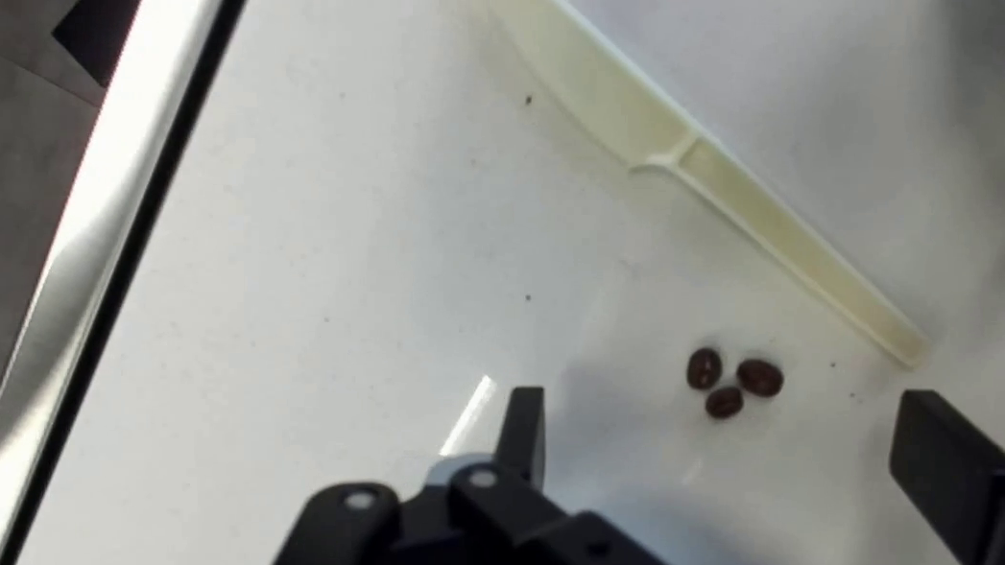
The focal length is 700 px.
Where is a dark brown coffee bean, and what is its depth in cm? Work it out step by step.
Position in the image: (758, 375)
Edges: (738, 367), (780, 388)
Size in pixels = √((780 - 738)² + (388 - 367)²) = 47 px
True size ≈ 1.2 cm
Depth = focal length × true size / size in pixels = 700 × 1.2 / 47 = 17.9 cm
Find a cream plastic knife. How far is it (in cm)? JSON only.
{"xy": [613, 99], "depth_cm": 15.5}
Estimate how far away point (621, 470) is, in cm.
18.7
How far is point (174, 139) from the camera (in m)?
0.153
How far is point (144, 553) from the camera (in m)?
0.185
